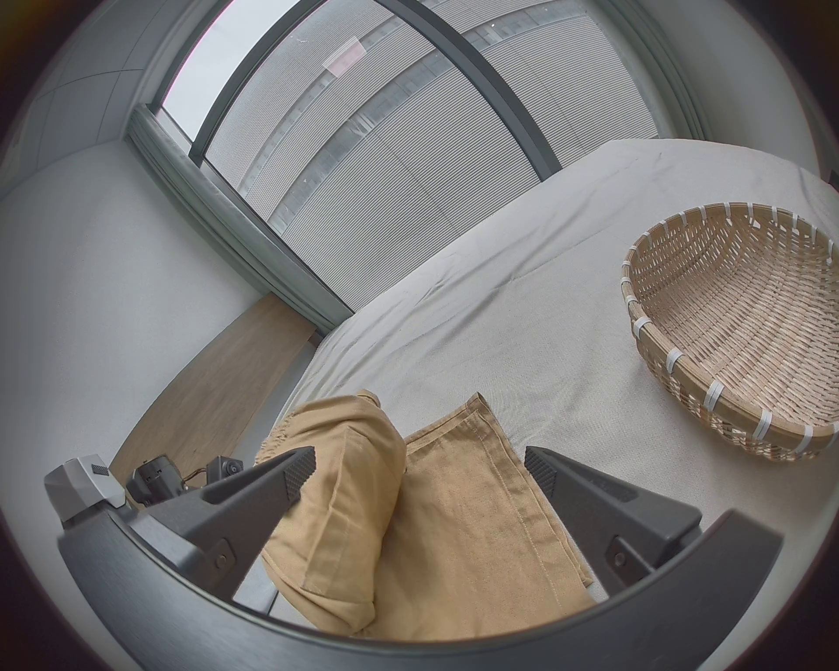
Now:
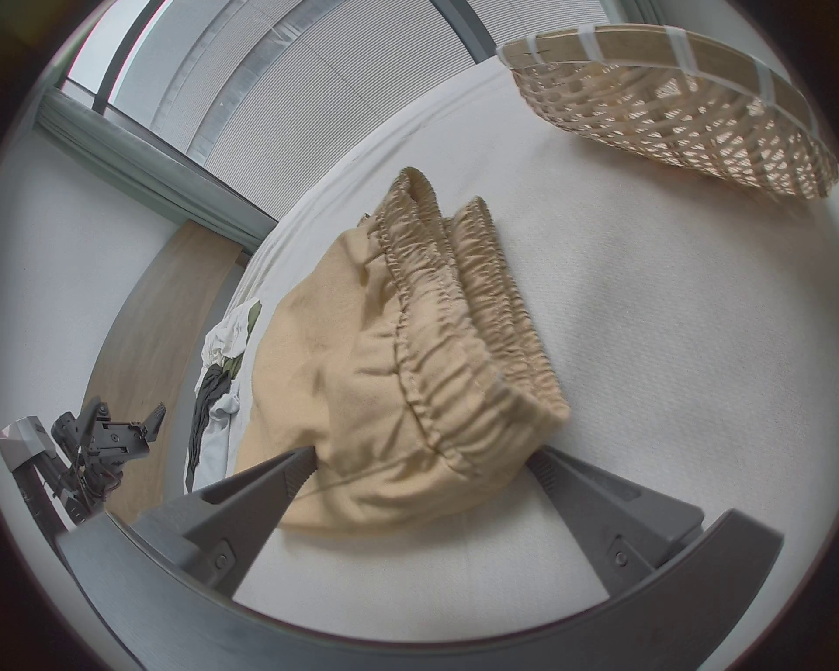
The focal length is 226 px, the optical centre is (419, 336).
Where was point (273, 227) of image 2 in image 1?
[348, 316]
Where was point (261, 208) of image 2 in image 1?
[337, 295]
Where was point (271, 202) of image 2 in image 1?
[346, 290]
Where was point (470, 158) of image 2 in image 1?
[573, 360]
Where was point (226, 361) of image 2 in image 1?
hidden
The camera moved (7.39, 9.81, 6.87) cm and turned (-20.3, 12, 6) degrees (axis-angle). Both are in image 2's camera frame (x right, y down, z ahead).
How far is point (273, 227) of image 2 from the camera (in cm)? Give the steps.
Match in image 1: (348, 316)
Lens distortion: too large to triangulate
Estimated depth ≈ 106.3 cm
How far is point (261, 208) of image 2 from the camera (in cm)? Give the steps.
Match in image 1: (337, 295)
Lens distortion: too large to triangulate
Estimated depth ≈ 102.1 cm
